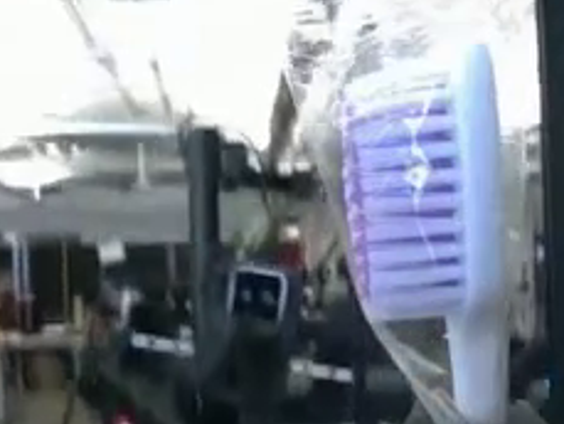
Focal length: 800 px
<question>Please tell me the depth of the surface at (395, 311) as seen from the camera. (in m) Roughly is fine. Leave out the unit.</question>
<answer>0.09</answer>
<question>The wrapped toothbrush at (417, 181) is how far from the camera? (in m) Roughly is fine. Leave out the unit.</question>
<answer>0.08</answer>
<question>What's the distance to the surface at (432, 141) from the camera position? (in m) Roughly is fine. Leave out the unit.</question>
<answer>0.08</answer>
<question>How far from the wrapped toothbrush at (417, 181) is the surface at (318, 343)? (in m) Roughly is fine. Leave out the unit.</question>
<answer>0.55</answer>
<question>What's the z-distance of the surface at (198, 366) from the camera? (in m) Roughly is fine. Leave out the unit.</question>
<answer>0.61</answer>
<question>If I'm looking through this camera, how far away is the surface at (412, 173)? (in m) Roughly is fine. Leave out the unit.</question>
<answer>0.09</answer>
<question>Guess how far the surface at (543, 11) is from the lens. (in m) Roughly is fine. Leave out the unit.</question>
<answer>0.78</answer>
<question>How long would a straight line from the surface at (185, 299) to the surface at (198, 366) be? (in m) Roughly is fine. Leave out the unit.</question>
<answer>0.05</answer>
